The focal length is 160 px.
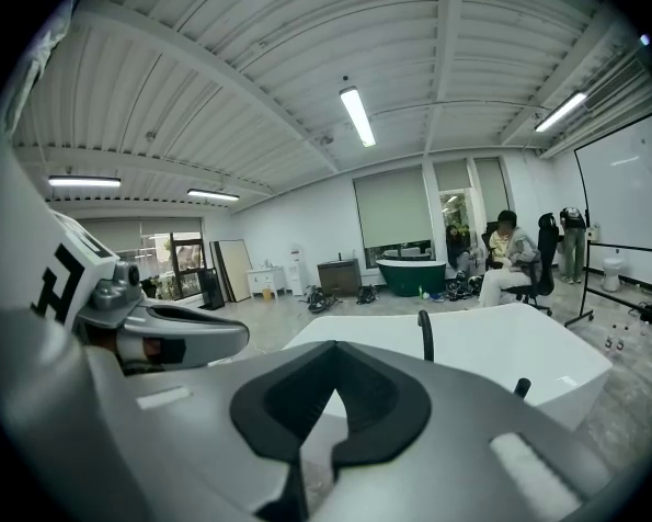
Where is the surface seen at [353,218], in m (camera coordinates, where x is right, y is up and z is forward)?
(0.574, 0.897, 3.403)

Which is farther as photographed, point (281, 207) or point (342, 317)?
point (281, 207)

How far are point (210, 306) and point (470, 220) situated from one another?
611.7cm

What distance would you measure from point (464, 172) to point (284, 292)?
4.97 m

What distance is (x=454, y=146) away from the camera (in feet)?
7.12

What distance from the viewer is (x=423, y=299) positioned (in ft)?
7.52

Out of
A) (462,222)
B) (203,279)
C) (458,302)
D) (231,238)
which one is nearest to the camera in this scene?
(458,302)

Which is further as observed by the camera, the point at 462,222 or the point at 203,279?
the point at 203,279

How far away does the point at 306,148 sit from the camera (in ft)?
7.96

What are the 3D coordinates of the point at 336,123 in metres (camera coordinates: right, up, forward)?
(0.122, 1.893, 1.889)

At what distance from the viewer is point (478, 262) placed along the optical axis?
2441mm

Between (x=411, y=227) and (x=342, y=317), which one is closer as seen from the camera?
(x=342, y=317)

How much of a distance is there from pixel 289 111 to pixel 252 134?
1.985ft

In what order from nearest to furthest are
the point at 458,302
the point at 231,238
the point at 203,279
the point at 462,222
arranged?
the point at 458,302 → the point at 462,222 → the point at 203,279 → the point at 231,238

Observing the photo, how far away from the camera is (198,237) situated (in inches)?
158.21

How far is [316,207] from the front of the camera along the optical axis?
3.67 metres

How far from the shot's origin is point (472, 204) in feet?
8.14

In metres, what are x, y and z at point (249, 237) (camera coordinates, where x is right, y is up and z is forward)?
(-2.207, 0.676, 4.536)

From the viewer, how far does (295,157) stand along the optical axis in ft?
8.72

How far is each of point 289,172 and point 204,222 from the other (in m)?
2.82

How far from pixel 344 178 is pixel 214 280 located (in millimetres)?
3901

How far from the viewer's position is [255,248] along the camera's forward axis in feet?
14.67

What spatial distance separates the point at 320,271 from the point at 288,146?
225.7 centimetres
